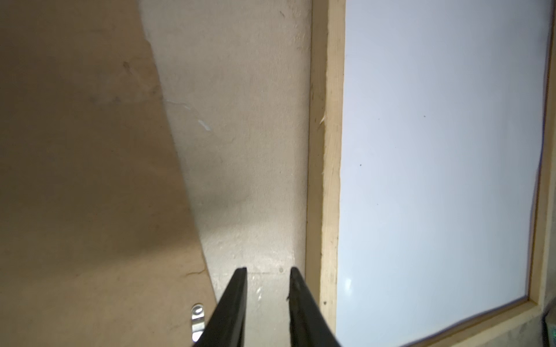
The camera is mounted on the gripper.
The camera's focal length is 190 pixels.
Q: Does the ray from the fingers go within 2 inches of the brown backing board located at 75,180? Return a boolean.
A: False
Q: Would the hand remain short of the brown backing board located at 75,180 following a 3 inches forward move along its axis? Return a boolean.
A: False
